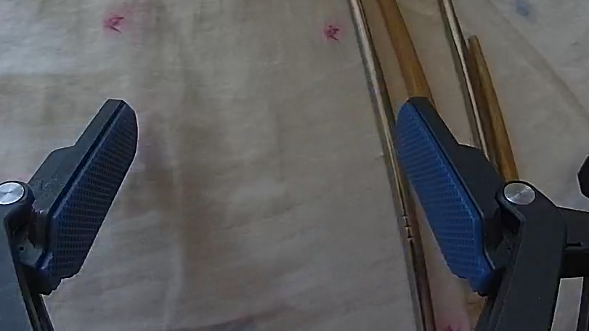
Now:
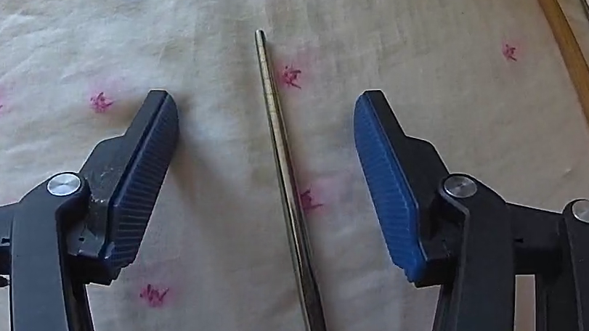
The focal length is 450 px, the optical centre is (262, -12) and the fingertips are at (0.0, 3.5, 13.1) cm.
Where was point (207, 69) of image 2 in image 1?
[48, 17]
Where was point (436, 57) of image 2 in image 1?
[251, 27]
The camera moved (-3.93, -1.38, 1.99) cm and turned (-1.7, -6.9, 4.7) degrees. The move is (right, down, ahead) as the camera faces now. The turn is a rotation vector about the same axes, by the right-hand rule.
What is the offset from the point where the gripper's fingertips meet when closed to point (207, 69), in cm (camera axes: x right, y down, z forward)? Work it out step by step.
Same point in image 1: (48, 17)
Lens distortion: too large to triangulate
Estimated depth ≈ 13.0 cm
Right of the camera = (x − centre x) × depth ÷ focal length = (207 − 262) × 13.0 ÷ 450 = -1.6 cm
Down from the camera = (y − centre y) × depth ÷ focal length = (69 − (-12)) × 13.0 ÷ 450 = 2.3 cm
Offset = (right, down, depth) − fingertips = (-1.6, 2.3, 13.0) − (0.0, 3.5, 13.1) = (-1.6, -1.2, -0.1) cm
Would closing now pinch that exact spot? maybe
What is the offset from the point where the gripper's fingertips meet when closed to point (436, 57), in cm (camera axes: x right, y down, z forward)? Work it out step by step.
Same point in image 1: (251, 27)
Lens distortion: too large to triangulate
Estimated depth ≈ 13.4 cm
Right of the camera ≈ 5.5 cm
Down from the camera ≈ 2.2 cm
Offset = (right, down, depth) − fingertips = (5.5, 2.2, 13.4) − (0.0, 3.5, 13.1) = (5.5, -1.3, 0.3) cm
Would closing now pinch that exact spot? no
